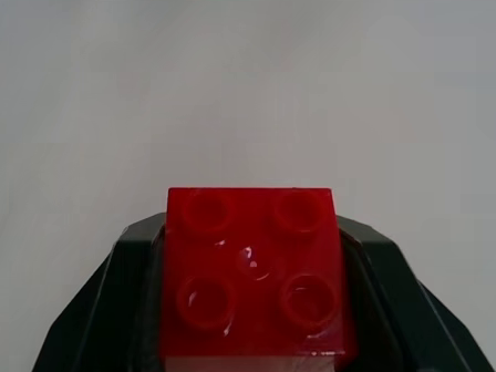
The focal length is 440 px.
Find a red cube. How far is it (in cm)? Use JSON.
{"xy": [257, 323], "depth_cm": 7.1}
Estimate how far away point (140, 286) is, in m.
0.066
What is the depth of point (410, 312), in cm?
6.1
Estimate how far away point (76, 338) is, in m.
0.060
